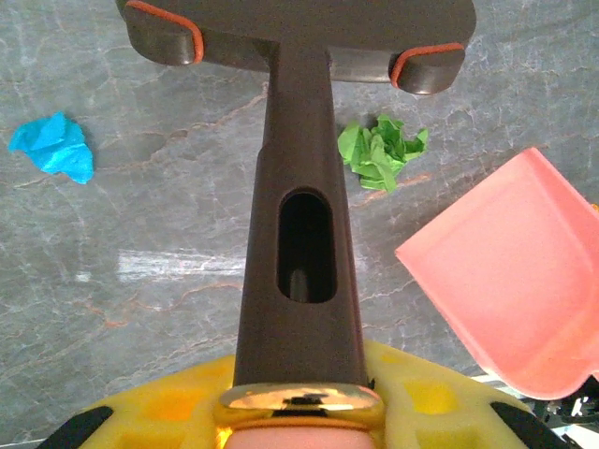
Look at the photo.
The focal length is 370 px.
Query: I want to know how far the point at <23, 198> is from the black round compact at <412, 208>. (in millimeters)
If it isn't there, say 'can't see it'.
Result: can't see it
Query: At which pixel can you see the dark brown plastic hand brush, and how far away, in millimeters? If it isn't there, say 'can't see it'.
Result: <298, 234>, 80 mm
